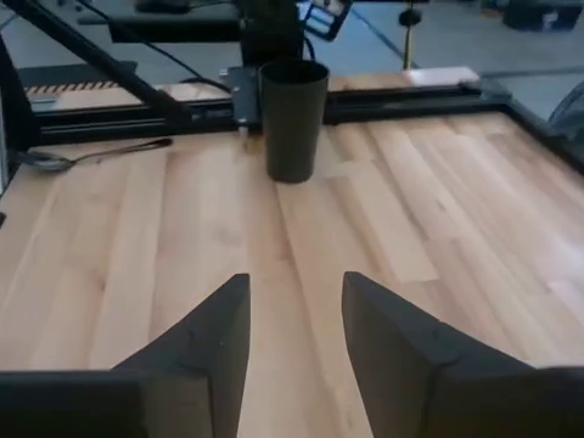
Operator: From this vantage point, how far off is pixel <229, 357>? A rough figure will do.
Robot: In this image, the depth of pixel <229, 357> is roughly 3 inches.
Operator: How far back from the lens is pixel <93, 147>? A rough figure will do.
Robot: Measured from the camera, pixel <93, 147> is 21 inches away.
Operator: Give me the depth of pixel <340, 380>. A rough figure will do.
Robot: Relative to the camera, pixel <340, 380> sits at a depth of 12 inches.
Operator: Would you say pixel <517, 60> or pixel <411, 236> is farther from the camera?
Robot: Between pixel <517, 60> and pixel <411, 236>, the more distant from the lens is pixel <517, 60>.
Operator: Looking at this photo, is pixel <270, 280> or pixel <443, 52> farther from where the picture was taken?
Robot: Seen from the camera, of pixel <270, 280> and pixel <443, 52> the further one is pixel <443, 52>.
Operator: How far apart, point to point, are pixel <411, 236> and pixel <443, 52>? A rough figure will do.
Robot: The segment joining pixel <411, 236> and pixel <443, 52> has a length of 128 inches.
